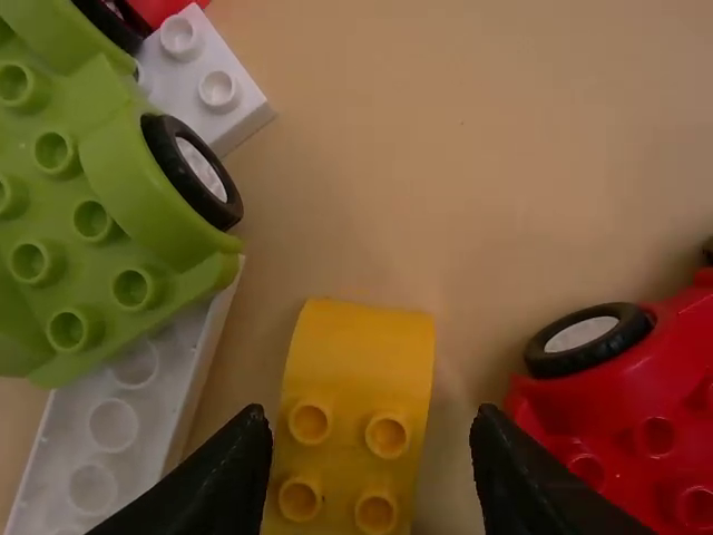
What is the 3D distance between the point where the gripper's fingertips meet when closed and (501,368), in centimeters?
3.9

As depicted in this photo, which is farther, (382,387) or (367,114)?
(367,114)

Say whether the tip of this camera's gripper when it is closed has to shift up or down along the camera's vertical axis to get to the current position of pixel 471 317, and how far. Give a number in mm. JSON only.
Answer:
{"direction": "up", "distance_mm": 23}

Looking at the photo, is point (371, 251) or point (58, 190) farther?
point (371, 251)

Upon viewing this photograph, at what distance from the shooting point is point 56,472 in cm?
10.5

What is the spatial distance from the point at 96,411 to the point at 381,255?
0.080 m

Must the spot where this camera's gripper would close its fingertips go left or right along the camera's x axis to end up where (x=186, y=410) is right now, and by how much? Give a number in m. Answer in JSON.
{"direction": "left", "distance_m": 0.044}

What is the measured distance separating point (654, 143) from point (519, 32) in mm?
44

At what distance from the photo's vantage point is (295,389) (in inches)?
3.64

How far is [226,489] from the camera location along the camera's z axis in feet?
0.224

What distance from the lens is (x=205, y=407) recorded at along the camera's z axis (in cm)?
11.6

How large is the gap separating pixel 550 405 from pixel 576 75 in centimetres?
8.2

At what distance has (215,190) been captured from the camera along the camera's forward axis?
0.094 m

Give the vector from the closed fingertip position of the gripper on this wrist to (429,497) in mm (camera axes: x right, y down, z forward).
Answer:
(16, 24, 18)

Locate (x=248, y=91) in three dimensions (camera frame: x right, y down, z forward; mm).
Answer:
(-29, -44, 106)

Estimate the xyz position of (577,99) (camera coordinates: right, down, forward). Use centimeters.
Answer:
(5.4, -4.4, 11.0)

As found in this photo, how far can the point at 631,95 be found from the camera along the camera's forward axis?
0.109 m

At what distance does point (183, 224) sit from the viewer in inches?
3.24

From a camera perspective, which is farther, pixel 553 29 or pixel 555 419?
pixel 553 29

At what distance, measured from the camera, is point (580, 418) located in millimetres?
87

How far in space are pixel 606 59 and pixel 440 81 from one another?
0.042 meters

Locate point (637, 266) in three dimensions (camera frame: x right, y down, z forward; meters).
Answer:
(0.069, -0.001, 0.109)

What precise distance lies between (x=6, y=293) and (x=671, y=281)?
0.496 ft

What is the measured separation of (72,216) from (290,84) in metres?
0.061

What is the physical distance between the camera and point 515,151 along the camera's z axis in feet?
0.363
